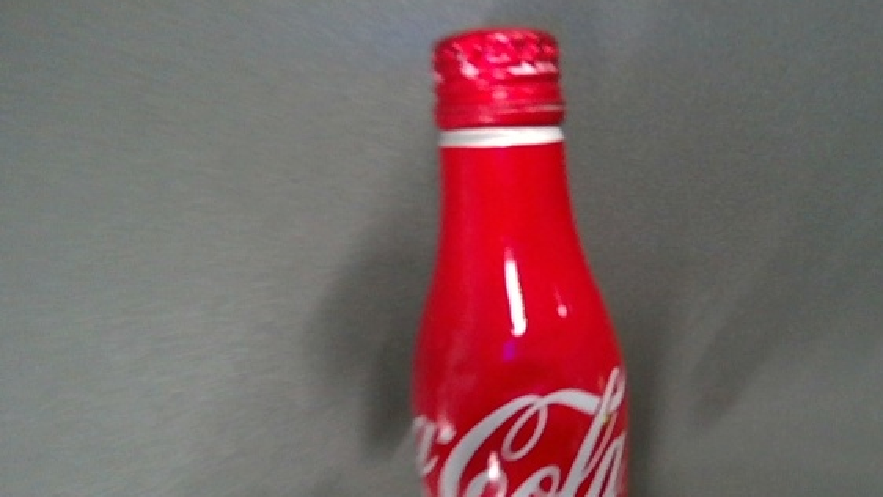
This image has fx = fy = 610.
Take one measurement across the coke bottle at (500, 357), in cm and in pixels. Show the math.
Physical size ≈ 4.3 cm
Edge pixels: (415, 358), (620, 357)
Apparent size = √((620 − 415)² + (358 − 357)²) = 205 px
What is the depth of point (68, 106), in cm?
14.1
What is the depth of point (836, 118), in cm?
15.8
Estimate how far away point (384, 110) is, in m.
0.148
